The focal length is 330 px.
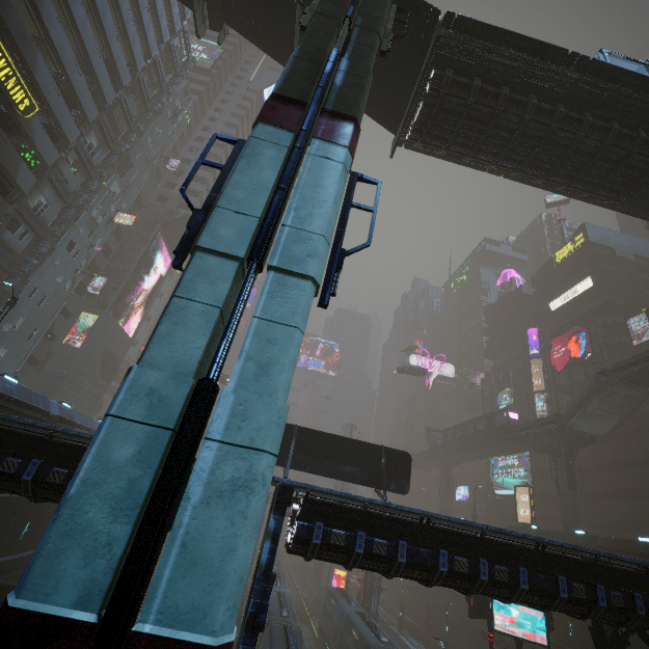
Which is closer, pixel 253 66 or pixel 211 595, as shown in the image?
pixel 211 595

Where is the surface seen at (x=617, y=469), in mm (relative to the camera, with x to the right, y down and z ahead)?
(32373, 16105, 36522)

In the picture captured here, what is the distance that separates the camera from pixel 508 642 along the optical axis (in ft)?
99.3

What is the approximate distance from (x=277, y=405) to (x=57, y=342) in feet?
147

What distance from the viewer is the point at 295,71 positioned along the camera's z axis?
795cm

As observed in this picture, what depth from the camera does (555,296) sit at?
52.9 meters

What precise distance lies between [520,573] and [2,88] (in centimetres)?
3611

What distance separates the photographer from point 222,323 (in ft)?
17.1

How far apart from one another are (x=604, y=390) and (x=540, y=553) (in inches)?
1090

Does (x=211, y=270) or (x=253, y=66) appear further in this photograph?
(x=253, y=66)

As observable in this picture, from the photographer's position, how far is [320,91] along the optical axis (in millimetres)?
7494

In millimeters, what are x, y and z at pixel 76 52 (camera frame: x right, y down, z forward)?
(-19345, -21178, 26091)

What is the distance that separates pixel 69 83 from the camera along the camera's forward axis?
2605cm

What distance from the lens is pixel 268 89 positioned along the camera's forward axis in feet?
224

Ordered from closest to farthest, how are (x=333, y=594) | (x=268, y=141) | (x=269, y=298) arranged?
(x=269, y=298), (x=268, y=141), (x=333, y=594)

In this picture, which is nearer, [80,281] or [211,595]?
[211,595]

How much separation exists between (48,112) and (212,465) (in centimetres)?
3359

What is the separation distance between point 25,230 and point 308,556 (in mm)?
34748

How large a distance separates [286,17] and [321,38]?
37.7 ft

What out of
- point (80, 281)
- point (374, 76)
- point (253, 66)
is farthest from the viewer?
point (253, 66)

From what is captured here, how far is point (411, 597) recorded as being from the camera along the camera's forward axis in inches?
2022

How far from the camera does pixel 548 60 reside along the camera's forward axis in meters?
14.3

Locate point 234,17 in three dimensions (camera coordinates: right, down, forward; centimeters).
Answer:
(-522, -1772, 1929)
